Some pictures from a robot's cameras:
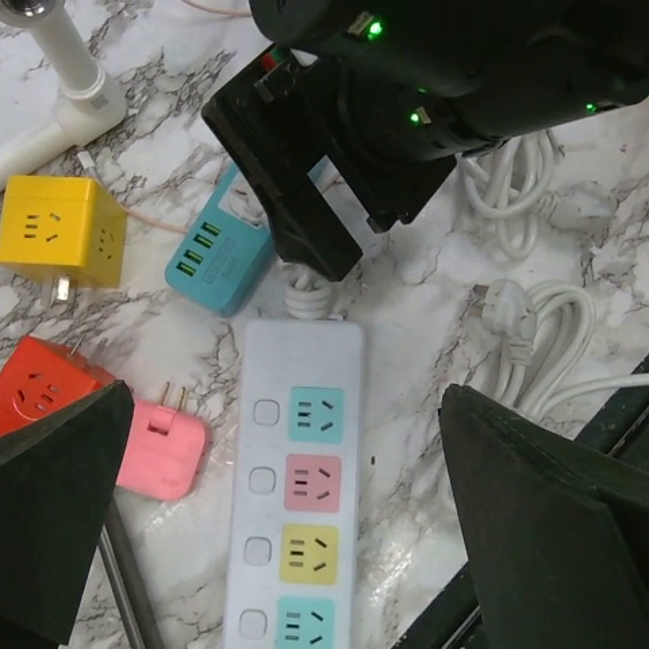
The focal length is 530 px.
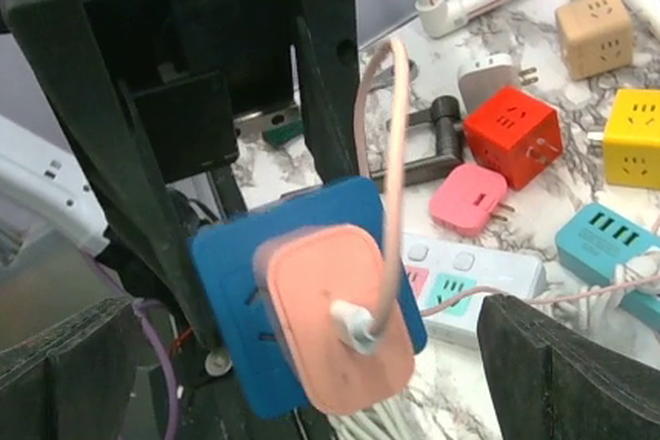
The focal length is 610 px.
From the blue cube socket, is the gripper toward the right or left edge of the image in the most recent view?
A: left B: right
B: right
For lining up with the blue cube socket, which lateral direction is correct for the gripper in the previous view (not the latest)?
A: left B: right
A: left
